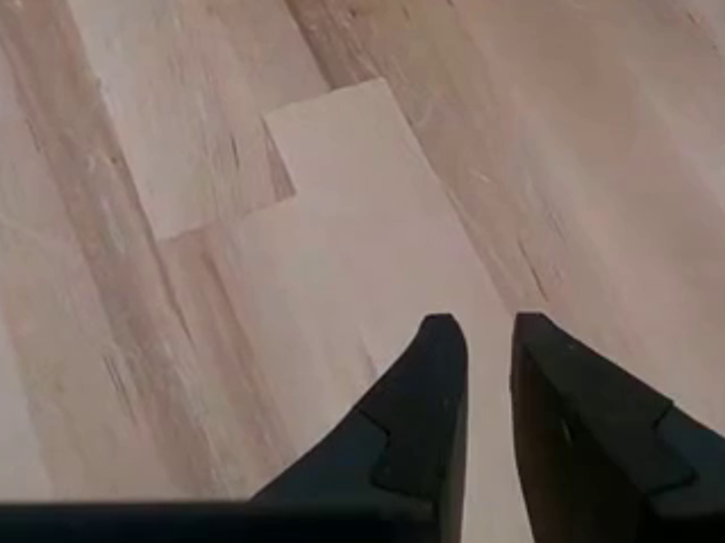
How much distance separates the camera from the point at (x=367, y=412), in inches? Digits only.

2.9

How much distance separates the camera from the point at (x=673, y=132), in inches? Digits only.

10.0

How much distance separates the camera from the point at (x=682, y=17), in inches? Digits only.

10.8

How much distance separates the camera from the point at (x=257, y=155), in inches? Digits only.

9.3

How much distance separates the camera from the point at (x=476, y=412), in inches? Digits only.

8.4

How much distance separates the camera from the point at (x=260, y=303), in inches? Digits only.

8.6

